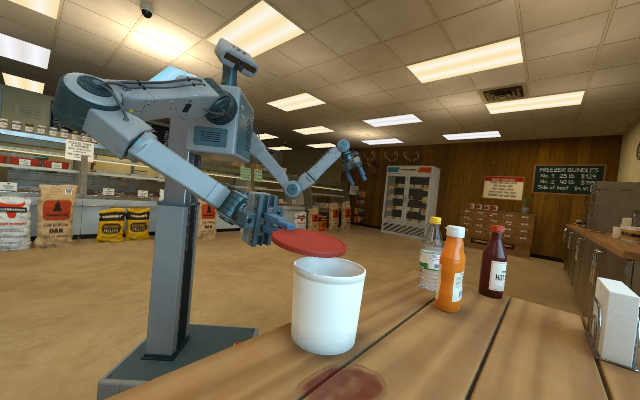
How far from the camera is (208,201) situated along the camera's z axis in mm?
585

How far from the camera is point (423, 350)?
44.7cm

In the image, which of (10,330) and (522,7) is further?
(522,7)

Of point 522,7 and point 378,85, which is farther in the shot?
point 378,85

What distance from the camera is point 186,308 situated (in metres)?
1.18

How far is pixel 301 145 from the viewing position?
10.01 m

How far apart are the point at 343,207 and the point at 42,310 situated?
646.5cm

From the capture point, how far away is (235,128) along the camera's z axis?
1.00 meters

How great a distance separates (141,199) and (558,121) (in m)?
7.61

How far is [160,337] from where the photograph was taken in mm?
1075

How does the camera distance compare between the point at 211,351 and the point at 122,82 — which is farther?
the point at 211,351

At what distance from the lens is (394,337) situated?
1.577ft

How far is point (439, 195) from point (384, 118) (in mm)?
3232

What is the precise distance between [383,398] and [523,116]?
6.06m

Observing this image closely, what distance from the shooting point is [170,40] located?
10.952ft

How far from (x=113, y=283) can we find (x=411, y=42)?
3.92m

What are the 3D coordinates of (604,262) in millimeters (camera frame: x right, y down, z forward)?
(1887, 415, 1708)

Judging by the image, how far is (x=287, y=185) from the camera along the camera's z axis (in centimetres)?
135.0

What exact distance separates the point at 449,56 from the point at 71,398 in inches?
164.71

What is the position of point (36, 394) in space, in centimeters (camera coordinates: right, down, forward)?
(-126.4, 86.7, 114.9)

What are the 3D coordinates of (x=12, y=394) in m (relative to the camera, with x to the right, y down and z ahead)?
(-1.358, 0.859, 1.137)

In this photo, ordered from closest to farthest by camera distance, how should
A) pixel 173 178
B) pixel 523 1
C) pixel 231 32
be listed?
pixel 173 178
pixel 523 1
pixel 231 32

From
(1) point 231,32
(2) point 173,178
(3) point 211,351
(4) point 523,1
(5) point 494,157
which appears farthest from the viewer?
(5) point 494,157
